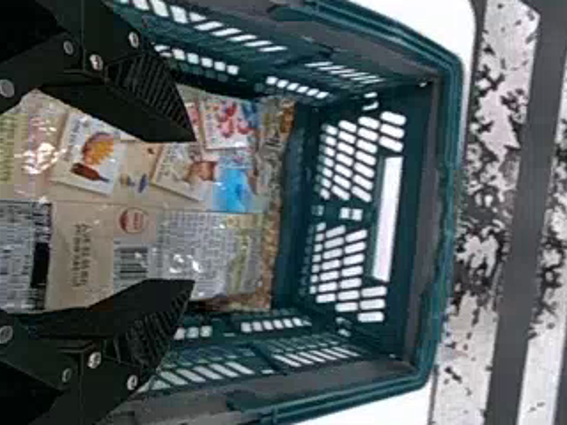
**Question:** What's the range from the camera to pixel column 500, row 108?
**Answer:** I'd estimate 1.67 m.

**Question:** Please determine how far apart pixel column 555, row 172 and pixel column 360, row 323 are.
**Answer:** Best guess: 2.20 m.

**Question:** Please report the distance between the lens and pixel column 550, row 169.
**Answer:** Roughly 1.91 m.

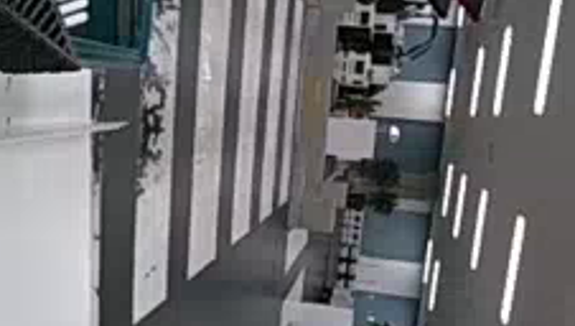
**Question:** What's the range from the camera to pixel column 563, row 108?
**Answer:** I'd estimate 5.35 m.

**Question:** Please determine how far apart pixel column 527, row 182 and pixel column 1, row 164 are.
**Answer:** Best guess: 6.45 m.

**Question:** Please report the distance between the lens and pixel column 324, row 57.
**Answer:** Roughly 7.33 m.

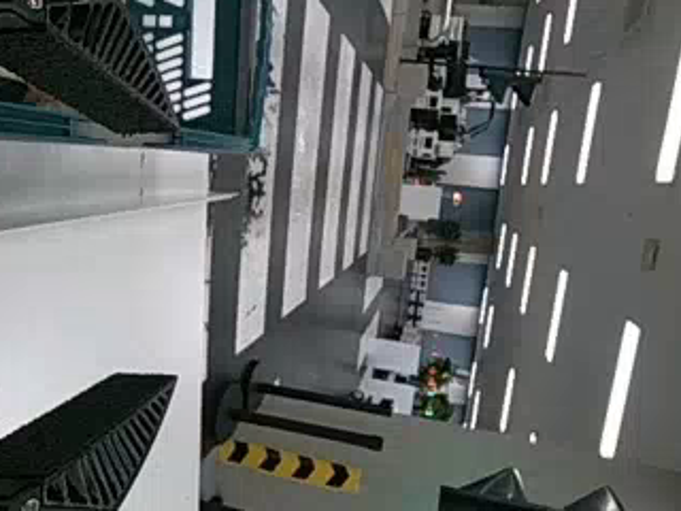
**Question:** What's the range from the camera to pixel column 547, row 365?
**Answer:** I'd estimate 6.21 m.

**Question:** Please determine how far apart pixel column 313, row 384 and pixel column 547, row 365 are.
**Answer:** Best guess: 3.47 m.

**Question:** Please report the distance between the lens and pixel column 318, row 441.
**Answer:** Roughly 2.67 m.

